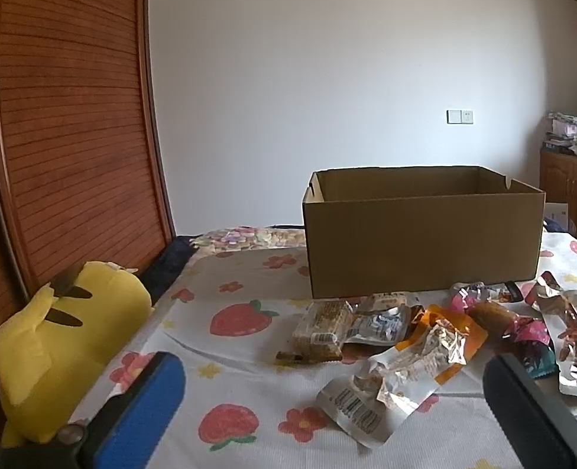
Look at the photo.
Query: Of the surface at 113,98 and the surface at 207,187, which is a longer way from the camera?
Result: the surface at 207,187
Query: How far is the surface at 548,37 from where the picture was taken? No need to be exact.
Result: about 1.68 m
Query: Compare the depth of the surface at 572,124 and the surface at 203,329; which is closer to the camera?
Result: the surface at 203,329
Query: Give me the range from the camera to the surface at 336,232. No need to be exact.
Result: about 0.42 m
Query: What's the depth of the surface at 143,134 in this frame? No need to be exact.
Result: about 1.17 m
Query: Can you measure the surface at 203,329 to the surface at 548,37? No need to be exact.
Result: about 2.60 m
